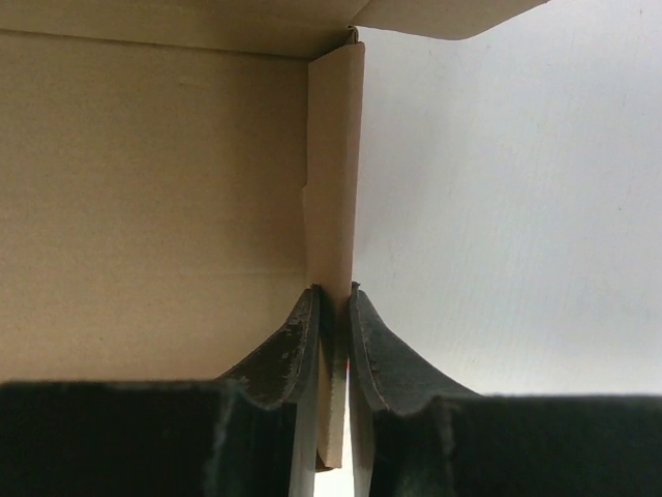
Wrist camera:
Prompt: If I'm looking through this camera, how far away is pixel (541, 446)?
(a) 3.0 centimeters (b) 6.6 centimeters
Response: a

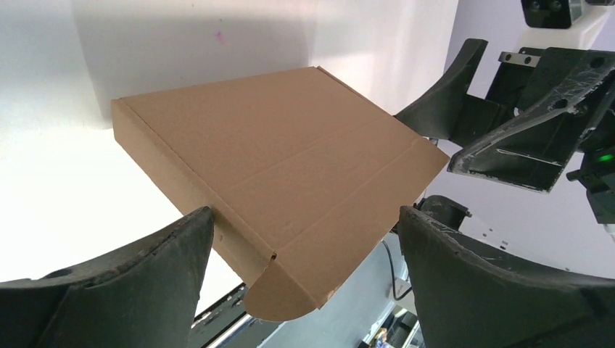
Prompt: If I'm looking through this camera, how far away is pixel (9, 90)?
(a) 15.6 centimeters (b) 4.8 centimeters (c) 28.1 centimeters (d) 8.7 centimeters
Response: a

